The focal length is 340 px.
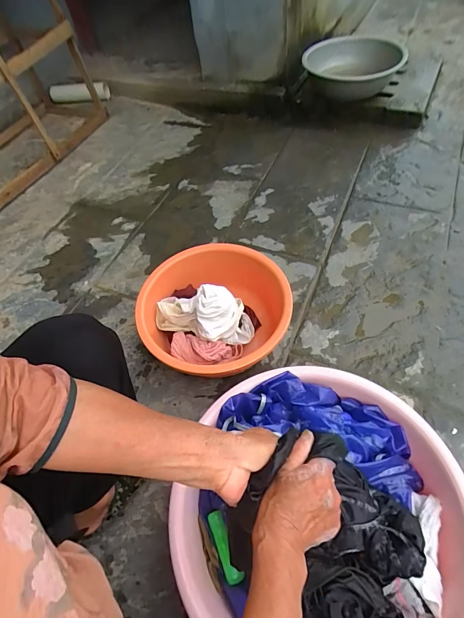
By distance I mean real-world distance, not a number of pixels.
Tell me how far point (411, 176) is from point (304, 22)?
79.7cm

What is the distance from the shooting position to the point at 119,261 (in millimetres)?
1090

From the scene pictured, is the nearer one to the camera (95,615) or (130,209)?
(95,615)

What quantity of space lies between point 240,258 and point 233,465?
0.570 metres

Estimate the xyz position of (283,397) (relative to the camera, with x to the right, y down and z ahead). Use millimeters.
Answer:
(91, 158, 600)

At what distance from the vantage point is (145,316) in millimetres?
799

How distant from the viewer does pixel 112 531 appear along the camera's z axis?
63.9cm

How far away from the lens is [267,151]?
133.6cm

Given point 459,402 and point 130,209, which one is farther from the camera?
point 130,209

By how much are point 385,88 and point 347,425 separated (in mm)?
1313

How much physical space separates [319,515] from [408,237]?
90.0 cm

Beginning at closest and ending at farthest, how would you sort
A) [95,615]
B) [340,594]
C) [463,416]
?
[95,615]
[340,594]
[463,416]

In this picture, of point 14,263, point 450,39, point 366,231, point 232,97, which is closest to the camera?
point 366,231

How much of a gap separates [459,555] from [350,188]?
39.79 inches

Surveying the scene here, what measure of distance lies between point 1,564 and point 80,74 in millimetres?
2168

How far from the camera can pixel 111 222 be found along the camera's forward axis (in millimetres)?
1195

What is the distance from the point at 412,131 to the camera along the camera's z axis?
1279 mm

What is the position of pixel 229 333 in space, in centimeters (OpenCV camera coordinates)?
(-0.7, 5.7, 78.7)

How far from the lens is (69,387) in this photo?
1.064ft

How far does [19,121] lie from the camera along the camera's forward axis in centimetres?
163.5

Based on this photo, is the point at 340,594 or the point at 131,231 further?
the point at 131,231

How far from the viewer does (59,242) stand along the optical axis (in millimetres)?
1168

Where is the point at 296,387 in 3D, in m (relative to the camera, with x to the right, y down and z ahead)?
(0.113, 0.137, 0.589)
